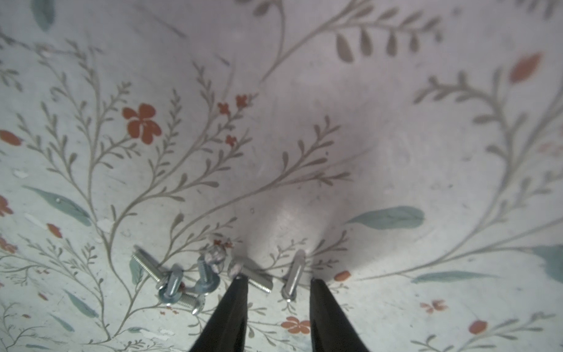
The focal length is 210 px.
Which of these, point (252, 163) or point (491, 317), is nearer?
point (252, 163)

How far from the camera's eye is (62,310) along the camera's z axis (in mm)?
152

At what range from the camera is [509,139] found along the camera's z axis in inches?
2.38

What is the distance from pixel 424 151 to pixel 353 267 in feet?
0.18

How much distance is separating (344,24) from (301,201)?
0.174ft

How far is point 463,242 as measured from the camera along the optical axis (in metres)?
0.08

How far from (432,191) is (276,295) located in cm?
8.6

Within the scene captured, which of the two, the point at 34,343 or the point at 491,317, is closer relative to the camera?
the point at 491,317

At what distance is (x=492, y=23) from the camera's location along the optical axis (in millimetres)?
49

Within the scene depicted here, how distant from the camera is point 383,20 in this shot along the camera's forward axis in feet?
0.17

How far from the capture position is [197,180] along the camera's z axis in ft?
0.27

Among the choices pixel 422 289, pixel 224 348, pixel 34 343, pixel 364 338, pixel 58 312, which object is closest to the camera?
pixel 224 348

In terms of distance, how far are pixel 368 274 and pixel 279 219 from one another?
48 mm

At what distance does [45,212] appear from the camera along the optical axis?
10.1 centimetres

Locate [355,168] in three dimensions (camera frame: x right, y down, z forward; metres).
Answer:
(0.025, -0.002, 0.070)

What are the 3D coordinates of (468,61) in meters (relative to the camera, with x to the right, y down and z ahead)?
(0.048, -0.027, 0.053)

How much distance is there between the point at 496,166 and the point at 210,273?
117mm

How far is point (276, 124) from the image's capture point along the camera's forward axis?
0.07 meters

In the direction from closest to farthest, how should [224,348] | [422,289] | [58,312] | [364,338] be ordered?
[224,348]
[422,289]
[364,338]
[58,312]

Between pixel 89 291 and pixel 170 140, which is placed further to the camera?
pixel 89 291

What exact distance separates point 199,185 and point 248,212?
0.02 metres

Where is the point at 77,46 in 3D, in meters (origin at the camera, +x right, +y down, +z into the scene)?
(-0.064, -0.038, 0.062)

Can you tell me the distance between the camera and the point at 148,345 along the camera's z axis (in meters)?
0.16
